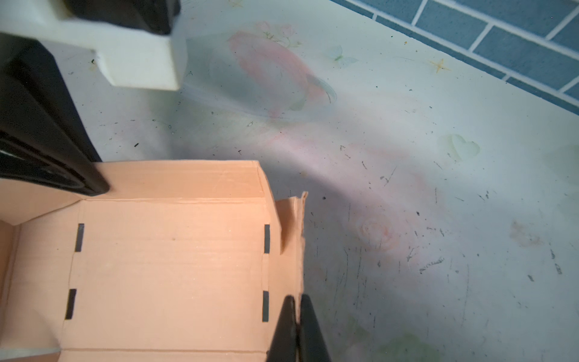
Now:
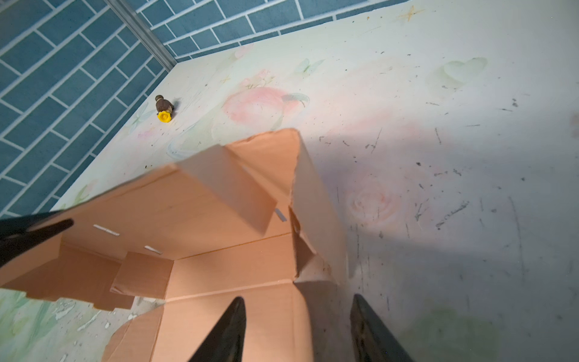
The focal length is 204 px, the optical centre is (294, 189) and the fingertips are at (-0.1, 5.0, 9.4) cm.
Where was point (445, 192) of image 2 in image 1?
[431, 245]
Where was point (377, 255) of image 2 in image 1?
[373, 280]
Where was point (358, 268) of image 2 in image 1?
[355, 287]
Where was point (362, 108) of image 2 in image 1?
[384, 137]
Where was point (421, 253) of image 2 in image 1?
[405, 289]
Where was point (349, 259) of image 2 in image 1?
[349, 277]
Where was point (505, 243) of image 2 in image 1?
[458, 297]
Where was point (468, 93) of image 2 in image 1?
[462, 170]
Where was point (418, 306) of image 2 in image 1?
[395, 328]
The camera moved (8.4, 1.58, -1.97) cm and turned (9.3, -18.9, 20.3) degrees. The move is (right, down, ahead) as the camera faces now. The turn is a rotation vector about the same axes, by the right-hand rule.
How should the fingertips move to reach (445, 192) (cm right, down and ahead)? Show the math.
Same point in image 1: (431, 245)
Lens distortion: small
Without the rotation = (431, 245) rotated by (-9.3, 18.9, -20.3) degrees = (600, 221)
Shift in x = 600 - 445 = 155 px
Pixels from centre = 600 - 294 = 306 px
Depth = (focal length * move right - pixels from centre * move ahead) / shift = (204 * 8.4 - 306 * (-1.97)) / 155 = (1713.6 - (-602.82)) / 155 = 2316.42 / 155 = 14.9 cm
Right of the camera = (x - centre x) * depth / focal length = (445 - 294) * 14.9 / 204 = 11.0 cm
Down from the camera = (y - centre y) * depth / focal length = (192 - 189) * 14.9 / 204 = 0.2 cm
Offset = (right, down, depth) - fingertips = (11.0, 0.2, 14.9) - (-0.1, 5.0, 9.4) = (11.1, -4.8, 5.5) cm
Would closing now pinch that exact spot? no
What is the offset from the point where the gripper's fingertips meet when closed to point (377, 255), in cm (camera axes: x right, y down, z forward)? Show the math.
Same point in image 1: (373, 280)
Lens distortion: small
Without the rotation = (373, 280) rotated by (-9.3, 18.9, -20.3) degrees = (526, 293)
Shift in x = 526 - 377 = 149 px
Pixels from centre = 526 - 294 = 232 px
Depth = (focal length * move right - pixels from centre * move ahead) / shift = (204 * 8.4 - 232 * (-1.97)) / 149 = (1713.6 - (-457.04)) / 149 = 2170.64 / 149 = 14.6 cm
Right of the camera ~ 5.9 cm
Down from the camera ~ 4.4 cm
Offset = (right, down, depth) - fingertips = (5.9, 4.4, 14.6) - (-0.1, 5.0, 9.4) = (6.0, -0.6, 5.2) cm
Would closing now pinch that exact spot? no
